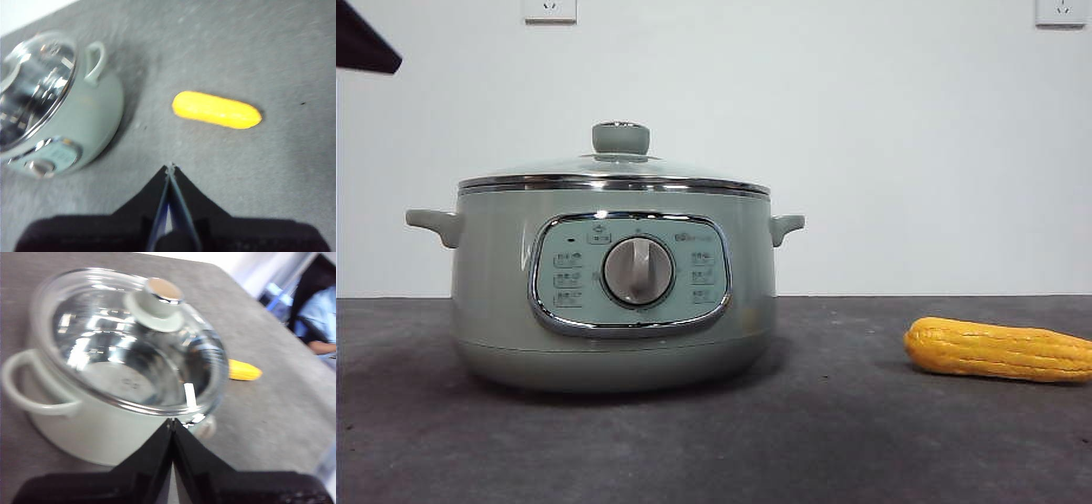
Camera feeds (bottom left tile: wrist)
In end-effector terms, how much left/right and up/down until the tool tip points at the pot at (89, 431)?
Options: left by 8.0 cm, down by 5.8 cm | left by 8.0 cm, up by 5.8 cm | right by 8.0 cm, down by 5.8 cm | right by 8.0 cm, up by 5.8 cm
left by 8.0 cm, down by 5.8 cm
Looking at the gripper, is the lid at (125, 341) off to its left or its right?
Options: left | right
left
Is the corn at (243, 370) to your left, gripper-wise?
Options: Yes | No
No
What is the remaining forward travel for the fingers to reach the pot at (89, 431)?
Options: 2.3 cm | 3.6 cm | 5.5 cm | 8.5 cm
8.5 cm
